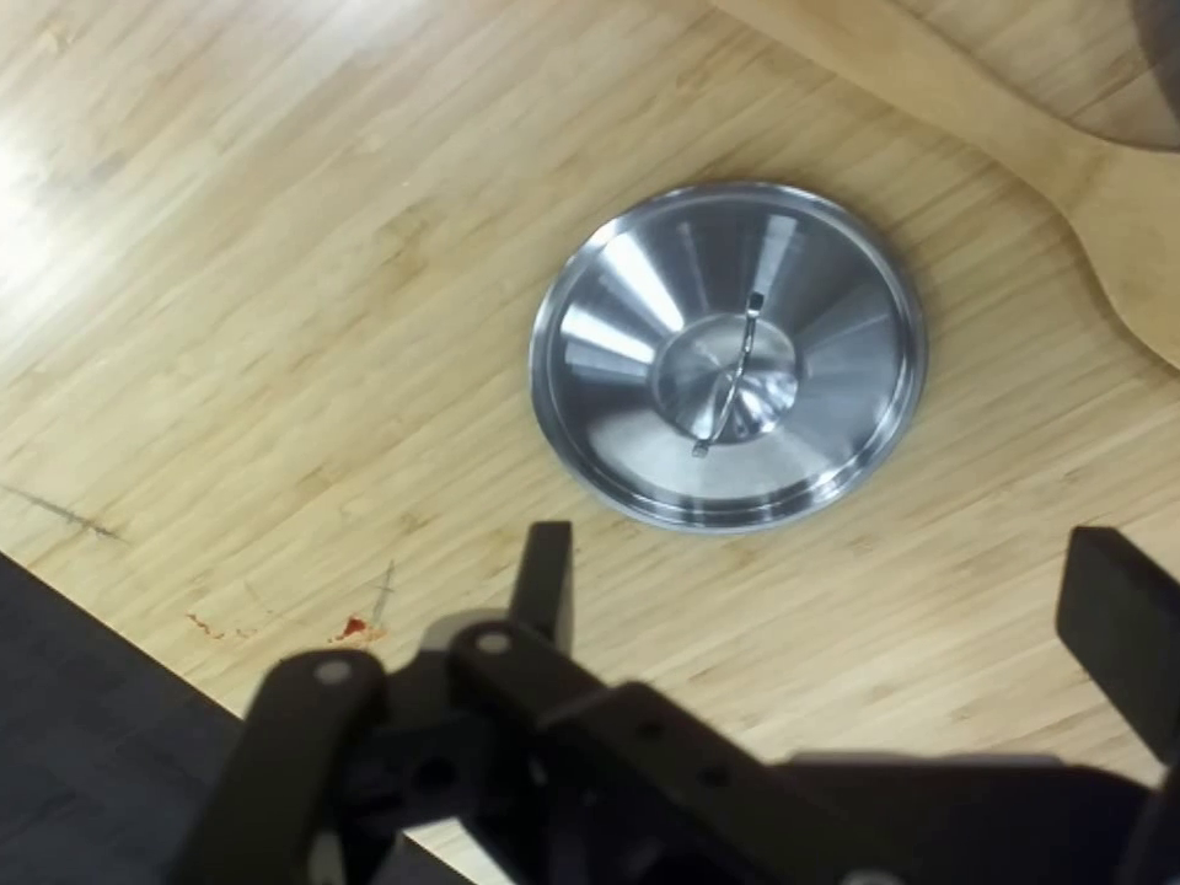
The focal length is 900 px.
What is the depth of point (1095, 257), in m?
0.25
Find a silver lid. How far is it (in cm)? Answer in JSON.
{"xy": [730, 352], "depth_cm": 26.9}
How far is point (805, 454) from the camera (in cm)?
29.1
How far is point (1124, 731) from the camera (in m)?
0.38
